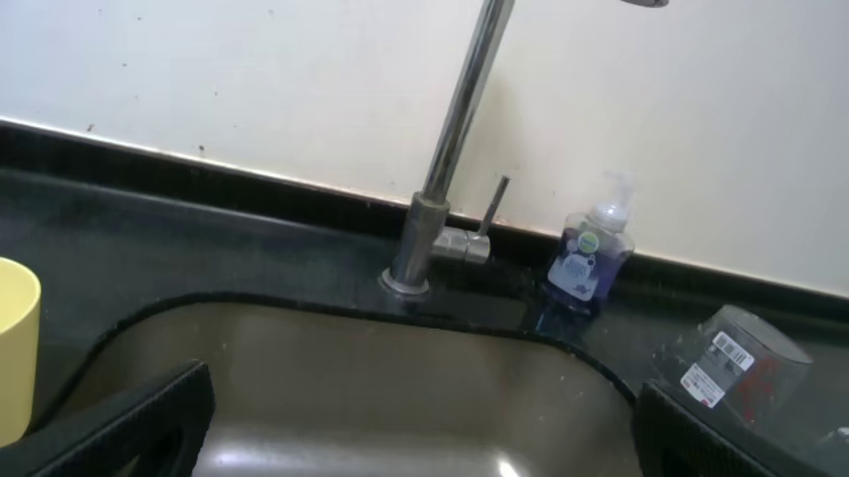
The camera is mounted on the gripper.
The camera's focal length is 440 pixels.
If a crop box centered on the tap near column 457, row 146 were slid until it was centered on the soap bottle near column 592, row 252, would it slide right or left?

right

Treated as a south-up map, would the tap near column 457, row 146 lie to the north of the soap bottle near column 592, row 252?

no

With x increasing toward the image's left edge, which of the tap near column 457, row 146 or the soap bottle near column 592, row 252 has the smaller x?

the soap bottle

